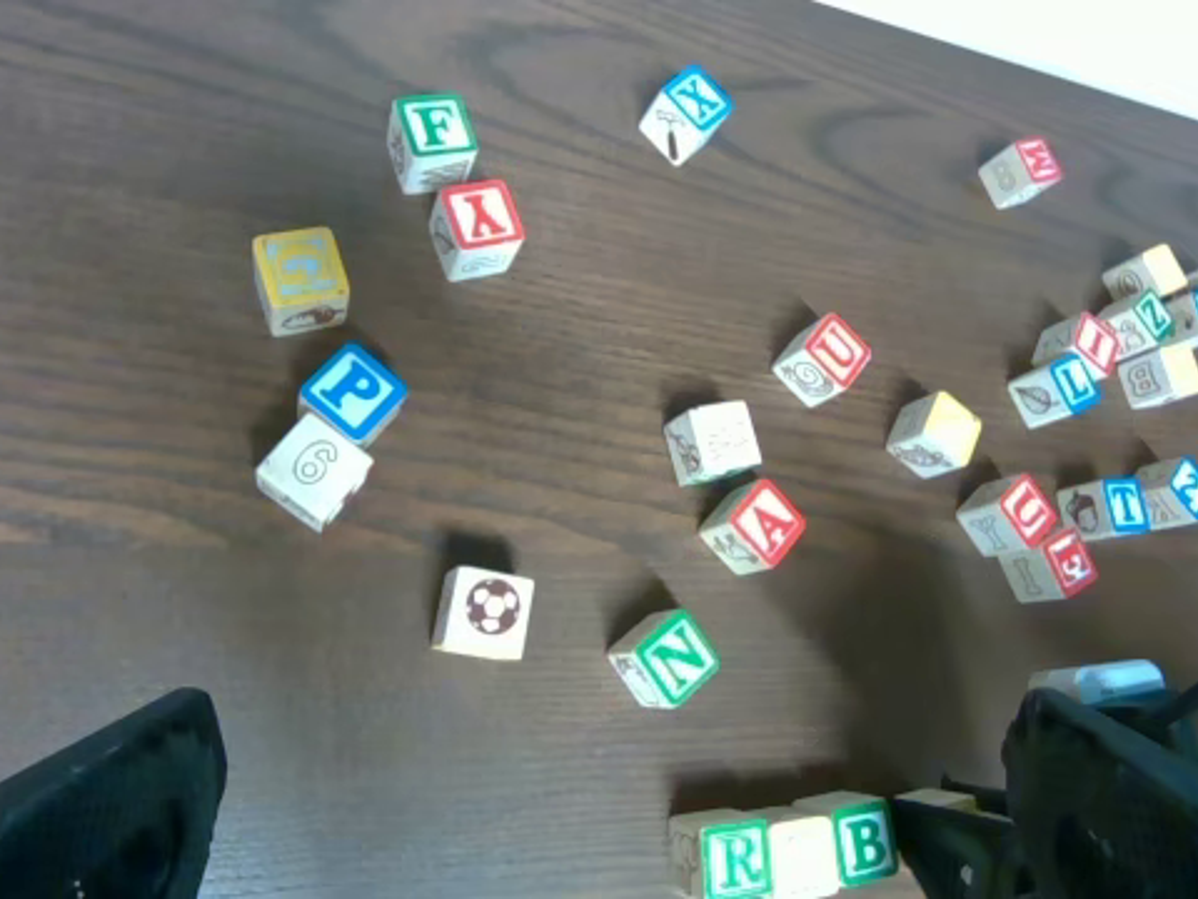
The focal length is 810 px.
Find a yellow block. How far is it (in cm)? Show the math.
Position in the image: (298, 265)
Endpoints: (261, 277), (340, 264)
Apparent span = √((340 − 261)² + (277 − 264)²) = 80 px
Physical span ≈ 2.9 cm
Distance from the camera = focal length × physical span / apparent span = 810 × 2.9 / 80 = 29.4 cm
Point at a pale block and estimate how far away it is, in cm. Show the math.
Position in the image: (487, 598)
Endpoints: (440, 606), (526, 621)
Apparent span = √((526 − 440)² + (621 − 606)²) = 87 px
Physical span ≈ 3.3 cm
Distance from the camera = focal length × physical span / apparent span = 810 × 3.3 / 87 = 30.7 cm
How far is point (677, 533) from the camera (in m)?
0.374
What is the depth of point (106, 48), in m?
0.338
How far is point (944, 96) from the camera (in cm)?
52.7
